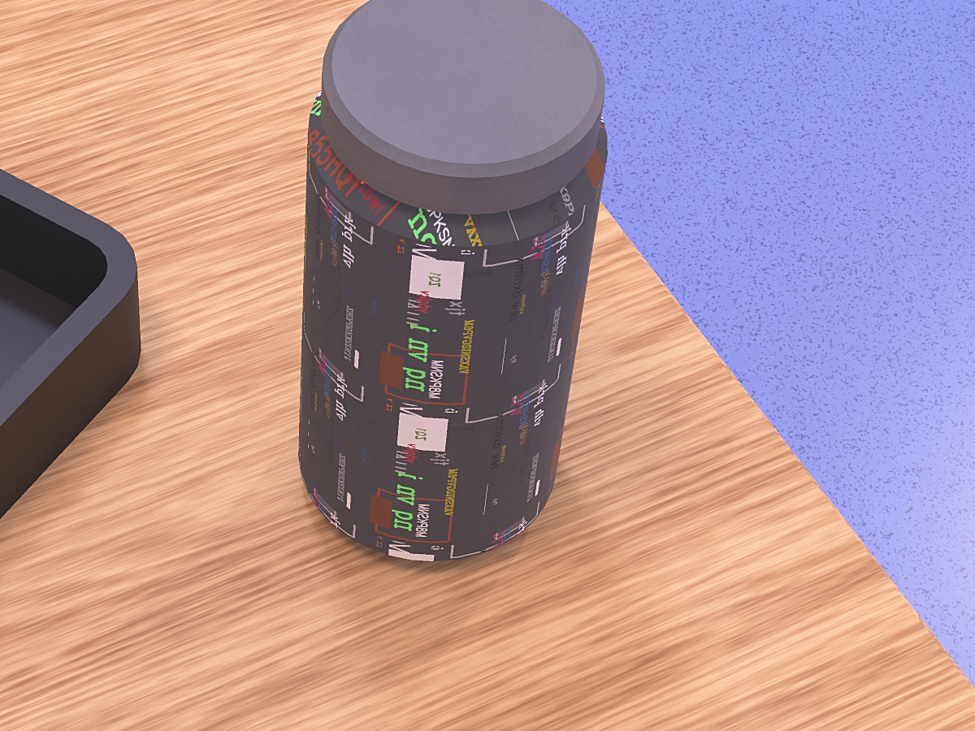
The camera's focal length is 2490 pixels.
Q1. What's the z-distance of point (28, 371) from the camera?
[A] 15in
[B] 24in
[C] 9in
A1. B

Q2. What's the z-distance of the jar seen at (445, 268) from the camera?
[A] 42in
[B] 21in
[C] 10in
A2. B

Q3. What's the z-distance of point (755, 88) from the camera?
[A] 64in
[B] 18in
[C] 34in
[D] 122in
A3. A

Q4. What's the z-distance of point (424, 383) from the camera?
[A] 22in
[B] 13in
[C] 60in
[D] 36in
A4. A

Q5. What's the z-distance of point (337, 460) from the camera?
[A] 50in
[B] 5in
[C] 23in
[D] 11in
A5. C

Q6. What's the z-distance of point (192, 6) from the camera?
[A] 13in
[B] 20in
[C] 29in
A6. C

